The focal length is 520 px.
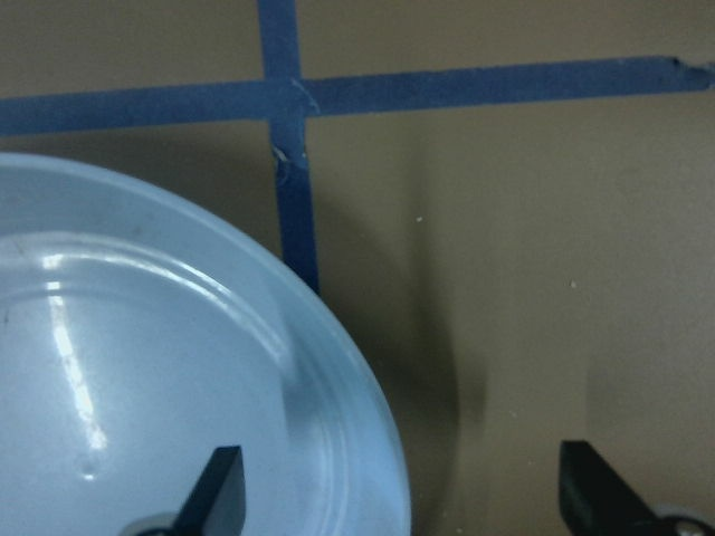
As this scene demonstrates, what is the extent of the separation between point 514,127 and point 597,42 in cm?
3.0

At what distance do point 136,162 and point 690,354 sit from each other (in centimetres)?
17.3

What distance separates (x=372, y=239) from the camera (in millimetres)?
148

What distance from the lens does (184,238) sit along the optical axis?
0.451 ft

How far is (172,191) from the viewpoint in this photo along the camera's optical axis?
145 mm

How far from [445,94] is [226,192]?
0.217 ft

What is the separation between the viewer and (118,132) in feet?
0.465

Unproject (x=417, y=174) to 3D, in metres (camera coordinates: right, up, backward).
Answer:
(0.015, 0.025, -0.144)

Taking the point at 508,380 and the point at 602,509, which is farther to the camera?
the point at 508,380

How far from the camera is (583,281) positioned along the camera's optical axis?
0.497 ft

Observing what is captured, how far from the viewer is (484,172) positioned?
14.4 cm

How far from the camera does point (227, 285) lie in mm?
145

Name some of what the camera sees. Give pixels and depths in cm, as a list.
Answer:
- blue plate (134, 369): 15.6 cm

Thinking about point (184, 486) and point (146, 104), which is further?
point (184, 486)

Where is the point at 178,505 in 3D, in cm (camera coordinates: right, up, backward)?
(-6.0, -7.8, -16.7)

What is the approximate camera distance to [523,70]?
0.452 ft

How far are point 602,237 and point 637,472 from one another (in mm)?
80
